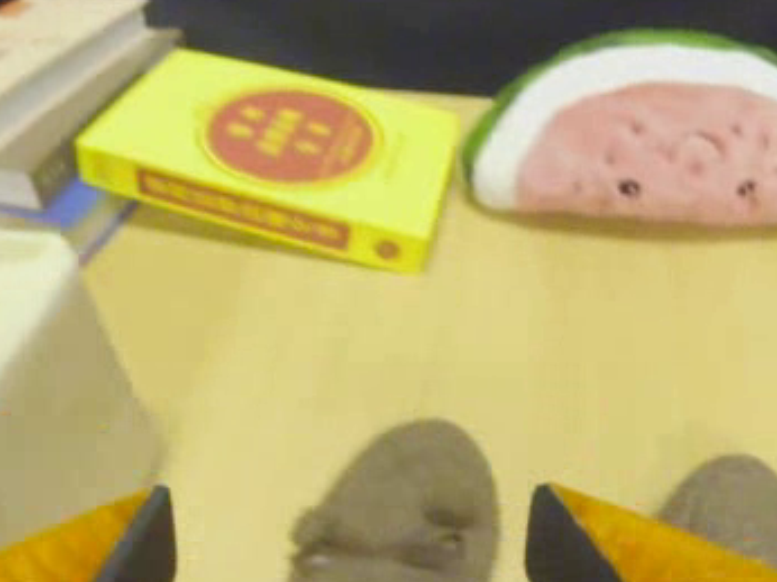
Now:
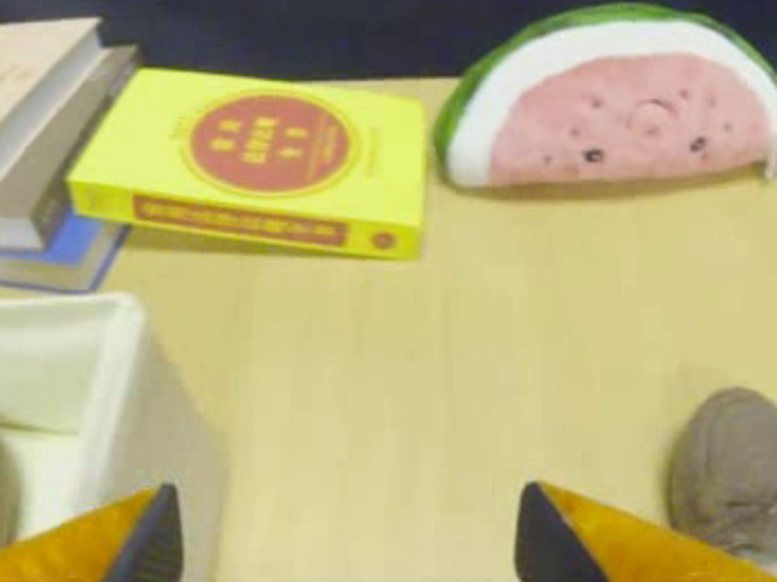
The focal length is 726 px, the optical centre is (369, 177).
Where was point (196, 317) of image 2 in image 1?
[177, 302]
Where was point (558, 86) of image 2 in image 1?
[597, 107]
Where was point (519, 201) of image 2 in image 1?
[546, 229]
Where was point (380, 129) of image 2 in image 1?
[407, 135]
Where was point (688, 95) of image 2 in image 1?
[739, 132]
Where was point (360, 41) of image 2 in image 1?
[410, 51]
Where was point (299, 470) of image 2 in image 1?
[232, 474]
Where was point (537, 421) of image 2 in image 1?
[518, 461]
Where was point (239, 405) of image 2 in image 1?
[190, 397]
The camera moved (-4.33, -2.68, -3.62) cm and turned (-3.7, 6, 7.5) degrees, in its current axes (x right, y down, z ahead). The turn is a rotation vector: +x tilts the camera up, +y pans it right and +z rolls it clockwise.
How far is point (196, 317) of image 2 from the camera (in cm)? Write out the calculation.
Match in image 1: (177, 302)
Lens distortion: too large to triangulate
Depth by eye ~ 47.6 cm
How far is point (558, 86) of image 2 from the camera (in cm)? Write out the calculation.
Match in image 1: (597, 107)
Lens distortion: too large to triangulate
Depth by eye ~ 52.5 cm
